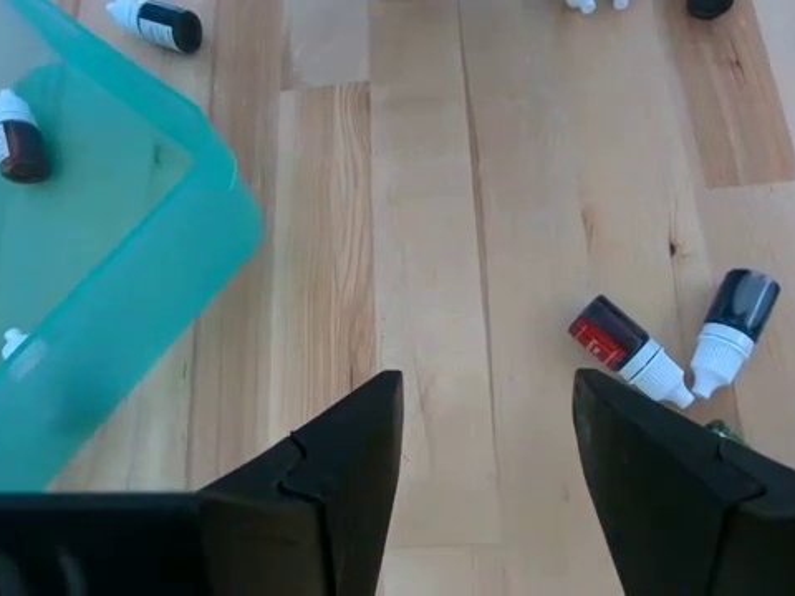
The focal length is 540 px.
Question: What's the physical length of the white cap seen at (724, 345) (millimeters)?
Answer: 27 millimetres.

Question: What's the camera depth reading for the white cap seen at (724, 345) (millimeters)?
Answer: It's roughly 187 millimetres from the lens.

Question: What distance is the small dark food coloring bottle seen at (17, 141) from the camera at (millimeters)?
Answer: It's 241 millimetres away.

Question: Give an estimate of the distance between the white cap seen at (724, 345) and the small dark food coloring bottle seen at (17, 141). Use millimeters.
Answer: It's about 310 millimetres.

